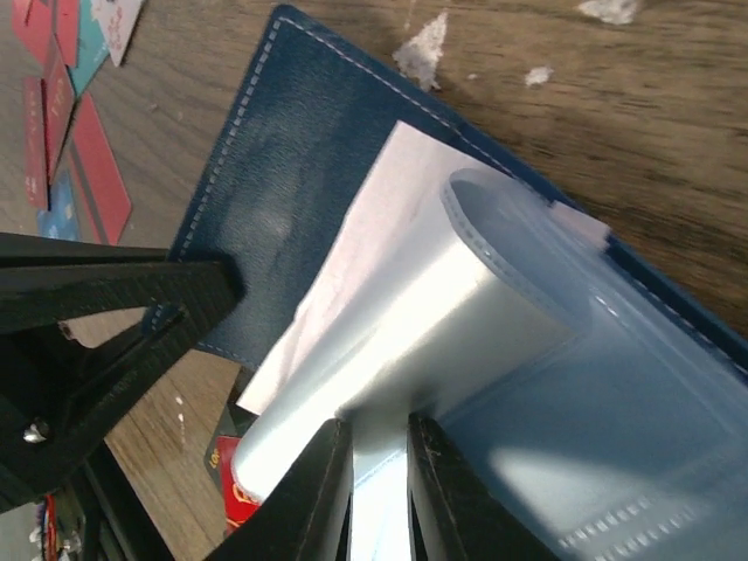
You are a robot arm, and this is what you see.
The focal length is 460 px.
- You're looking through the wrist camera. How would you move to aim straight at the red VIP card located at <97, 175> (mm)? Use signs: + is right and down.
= -160, -17
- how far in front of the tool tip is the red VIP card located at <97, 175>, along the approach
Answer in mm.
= 184
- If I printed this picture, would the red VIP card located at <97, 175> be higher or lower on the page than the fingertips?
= higher
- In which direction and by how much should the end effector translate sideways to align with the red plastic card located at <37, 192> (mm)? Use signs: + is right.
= -251
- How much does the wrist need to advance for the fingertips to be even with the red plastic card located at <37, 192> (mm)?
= 254
